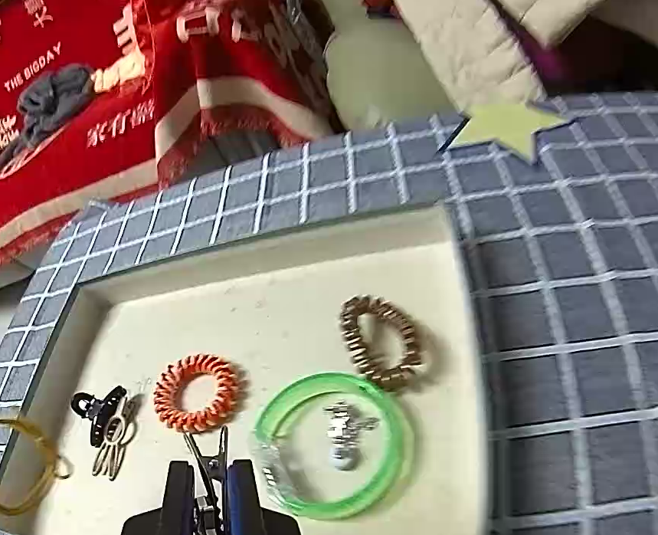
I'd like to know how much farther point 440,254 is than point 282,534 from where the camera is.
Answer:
Around 20.9 cm deeper.
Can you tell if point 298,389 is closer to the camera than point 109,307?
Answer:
yes
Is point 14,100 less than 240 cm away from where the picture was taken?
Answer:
yes
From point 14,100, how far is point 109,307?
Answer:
It's about 156.1 cm.
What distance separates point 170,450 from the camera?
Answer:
24.7 cm or so.
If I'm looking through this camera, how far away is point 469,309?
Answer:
Maybe 22.4 cm.
